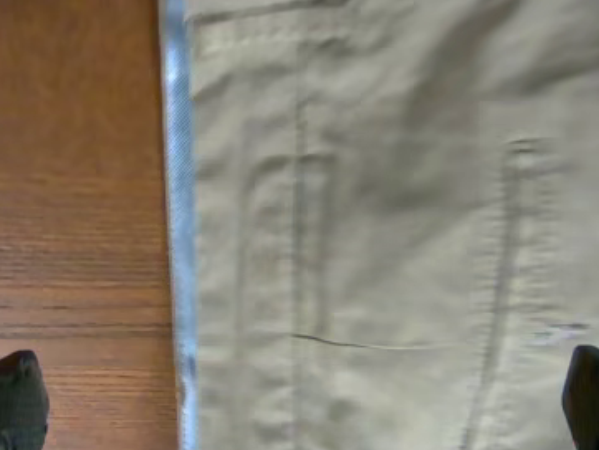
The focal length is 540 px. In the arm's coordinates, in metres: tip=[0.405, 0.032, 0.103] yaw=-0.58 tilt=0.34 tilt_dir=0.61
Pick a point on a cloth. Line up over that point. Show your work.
Cloth: at (503, 93)
Going straight down, the gripper lands at: (268, 232)
Error right in the image ≈ 0.094 m
Error up in the image ≈ 0.055 m
Image right, in the arm's axes = (cos(yaw), sin(yaw)) = (cos(-0.58), sin(-0.58)) = (0.836, -0.548)
Image up, in the arm's axes = (-sin(yaw), cos(yaw)) = (0.548, 0.836)
Move = error right × image right + error up × image up = 0.094 × (0.836, -0.548) + 0.055 × (0.548, 0.836) = (0.109, -0.006) m
Goal = tip + move = (0.405, 0.032) + (0.109, -0.006) = (0.514, 0.026) m
Length of the move = √(0.109² + (-0.006)²) = 0.109 m
Already lined up (within 0.02 m)? 0.109 ≥ 0.02, so no
